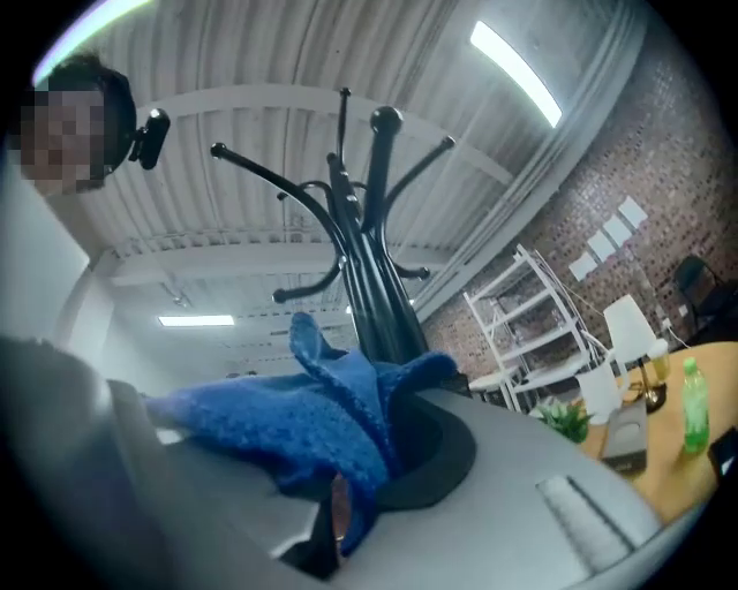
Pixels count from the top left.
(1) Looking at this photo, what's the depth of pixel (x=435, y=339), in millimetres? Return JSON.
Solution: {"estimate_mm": 3772}
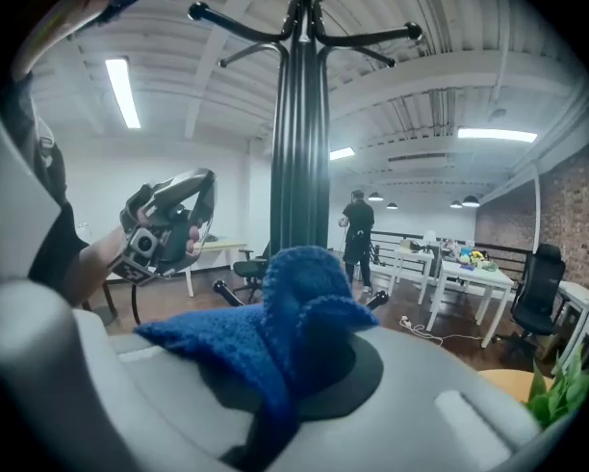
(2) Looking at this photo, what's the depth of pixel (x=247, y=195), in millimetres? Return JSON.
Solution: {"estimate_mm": 3255}
